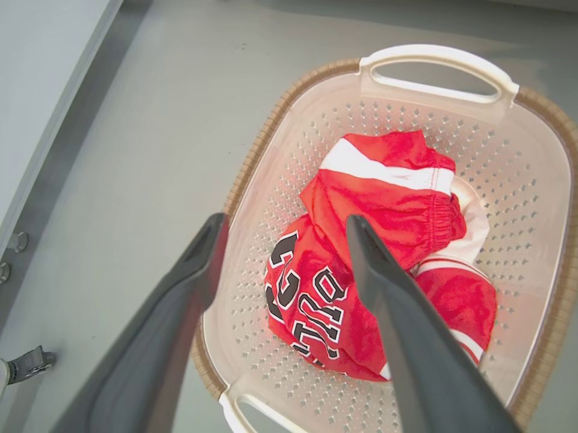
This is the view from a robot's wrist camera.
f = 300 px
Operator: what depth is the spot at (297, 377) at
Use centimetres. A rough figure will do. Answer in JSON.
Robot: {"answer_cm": 26}
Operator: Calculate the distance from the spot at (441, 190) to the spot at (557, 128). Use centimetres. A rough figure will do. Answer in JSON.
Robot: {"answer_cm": 9}
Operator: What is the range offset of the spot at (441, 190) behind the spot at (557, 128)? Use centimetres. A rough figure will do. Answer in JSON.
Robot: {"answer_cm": 5}
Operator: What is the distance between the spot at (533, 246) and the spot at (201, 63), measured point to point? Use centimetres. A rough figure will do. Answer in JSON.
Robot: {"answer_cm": 51}
